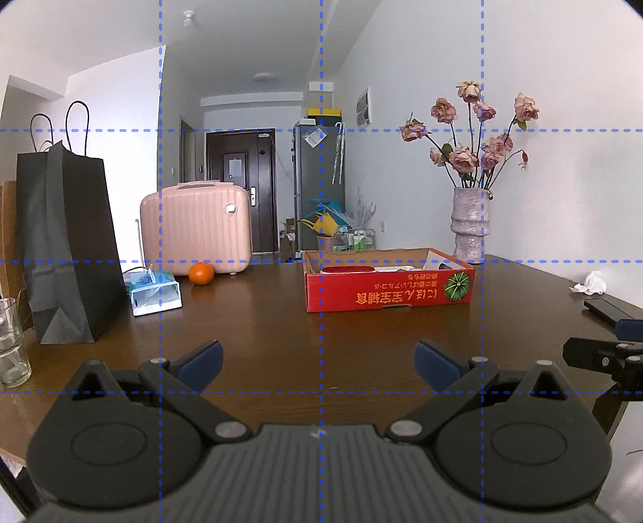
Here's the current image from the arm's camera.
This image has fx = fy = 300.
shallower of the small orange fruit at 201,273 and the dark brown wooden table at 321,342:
dark brown wooden table
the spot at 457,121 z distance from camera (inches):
45.6
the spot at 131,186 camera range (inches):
97.9
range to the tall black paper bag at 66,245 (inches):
13.1
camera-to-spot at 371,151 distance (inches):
94.4
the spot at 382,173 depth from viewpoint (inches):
86.5
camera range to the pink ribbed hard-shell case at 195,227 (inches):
28.5
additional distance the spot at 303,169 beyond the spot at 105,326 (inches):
111.6
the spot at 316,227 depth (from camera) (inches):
121.5
